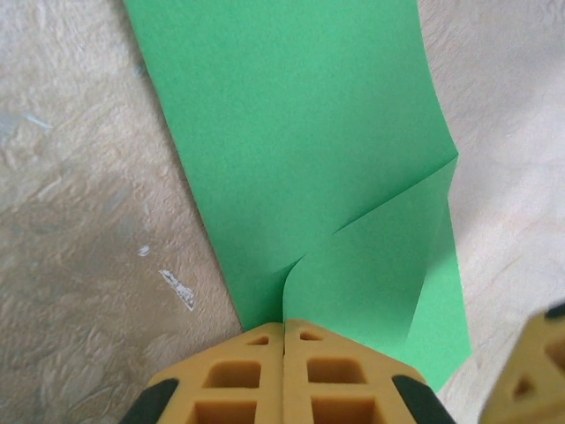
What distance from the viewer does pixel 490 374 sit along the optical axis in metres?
0.18

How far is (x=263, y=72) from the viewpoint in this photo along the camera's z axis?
0.273 feet

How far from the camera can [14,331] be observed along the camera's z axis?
0.197ft

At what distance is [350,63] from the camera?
0.10 m

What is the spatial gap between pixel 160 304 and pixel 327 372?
39 mm

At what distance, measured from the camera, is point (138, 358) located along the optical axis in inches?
2.88

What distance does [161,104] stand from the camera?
0.230 ft

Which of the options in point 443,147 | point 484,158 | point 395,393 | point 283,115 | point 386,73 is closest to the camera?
point 395,393

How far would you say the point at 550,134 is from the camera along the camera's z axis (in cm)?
20.0

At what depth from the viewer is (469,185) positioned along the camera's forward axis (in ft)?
0.49

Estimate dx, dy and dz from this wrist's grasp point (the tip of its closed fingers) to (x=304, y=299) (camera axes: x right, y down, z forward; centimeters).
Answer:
(0.6, -0.9, 0.3)

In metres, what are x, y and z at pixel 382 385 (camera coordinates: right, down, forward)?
(0.018, 0.031, 0.060)

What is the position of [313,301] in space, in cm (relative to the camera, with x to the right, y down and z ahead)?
(1.0, 2.6, 9.8)

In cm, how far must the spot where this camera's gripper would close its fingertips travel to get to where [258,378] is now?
2.2

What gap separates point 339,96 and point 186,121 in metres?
0.05

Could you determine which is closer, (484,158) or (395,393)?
(395,393)

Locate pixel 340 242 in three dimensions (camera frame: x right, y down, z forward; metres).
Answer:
(0.018, 0.010, 0.103)

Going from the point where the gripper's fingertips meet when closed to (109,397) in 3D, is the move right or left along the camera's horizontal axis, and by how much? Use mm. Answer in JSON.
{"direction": "left", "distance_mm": 36}

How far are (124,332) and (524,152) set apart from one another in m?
0.20

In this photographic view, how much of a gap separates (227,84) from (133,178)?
30 mm

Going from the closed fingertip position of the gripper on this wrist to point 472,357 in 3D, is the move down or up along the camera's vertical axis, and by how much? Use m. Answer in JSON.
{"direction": "down", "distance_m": 0.039}

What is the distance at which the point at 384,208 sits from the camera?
0.11 metres

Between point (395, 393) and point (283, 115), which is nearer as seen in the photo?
point (395, 393)

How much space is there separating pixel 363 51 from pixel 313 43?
0.78 inches

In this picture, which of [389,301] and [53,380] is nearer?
[53,380]

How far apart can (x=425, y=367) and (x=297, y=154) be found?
108 mm

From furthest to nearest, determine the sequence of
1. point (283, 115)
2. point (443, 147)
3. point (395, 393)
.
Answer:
point (443, 147), point (283, 115), point (395, 393)
